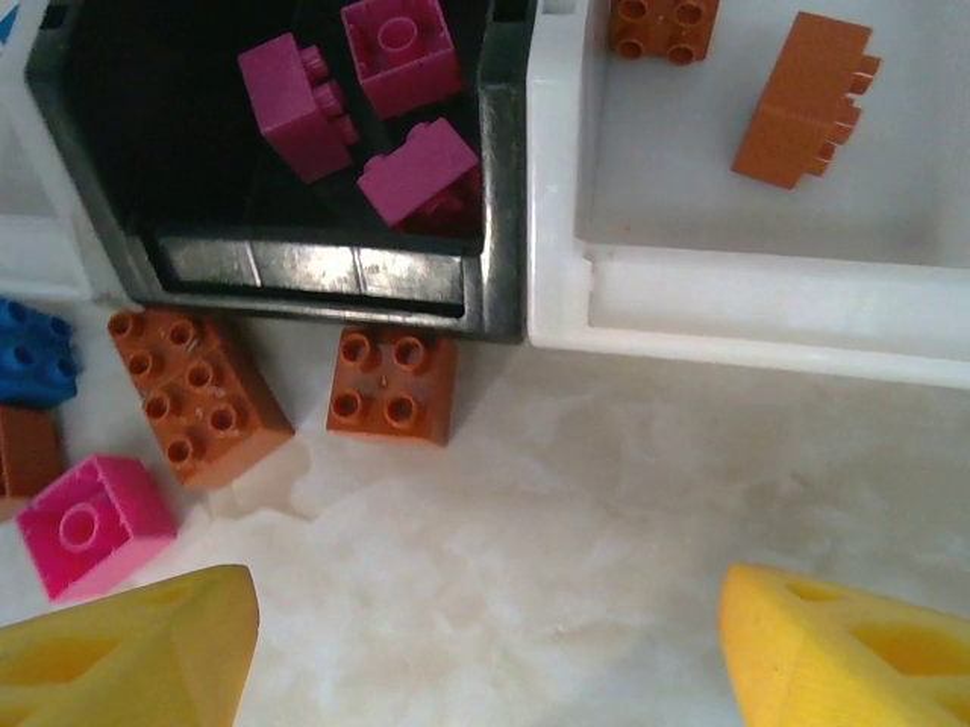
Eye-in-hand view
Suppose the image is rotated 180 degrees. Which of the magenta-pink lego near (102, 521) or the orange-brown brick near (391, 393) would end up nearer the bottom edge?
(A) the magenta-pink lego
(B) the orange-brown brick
(B)
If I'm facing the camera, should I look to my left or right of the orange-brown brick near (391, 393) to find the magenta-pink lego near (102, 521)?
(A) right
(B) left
(A)
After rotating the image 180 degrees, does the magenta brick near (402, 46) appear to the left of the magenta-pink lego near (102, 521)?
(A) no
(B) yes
(B)
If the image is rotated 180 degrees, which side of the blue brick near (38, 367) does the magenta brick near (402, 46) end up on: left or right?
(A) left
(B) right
(A)
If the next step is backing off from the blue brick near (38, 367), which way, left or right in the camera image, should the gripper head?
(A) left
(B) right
(B)
